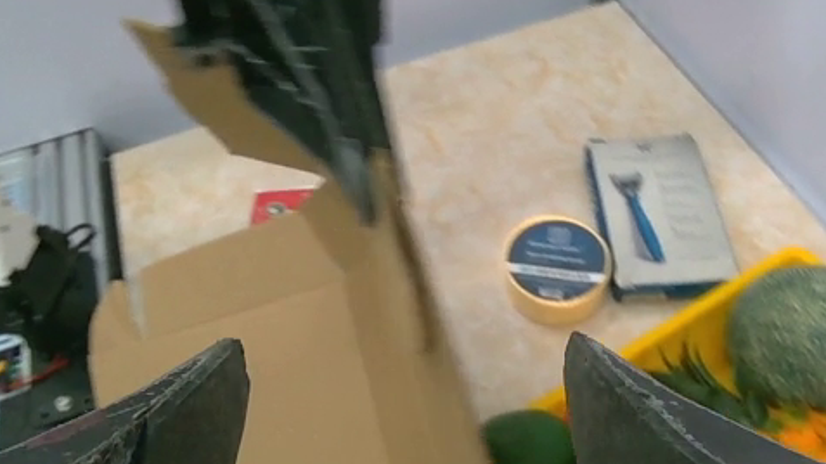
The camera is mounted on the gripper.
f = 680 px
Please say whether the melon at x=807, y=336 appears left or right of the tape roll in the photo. Right
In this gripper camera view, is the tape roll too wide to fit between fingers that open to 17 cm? No
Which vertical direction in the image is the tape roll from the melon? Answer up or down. Up
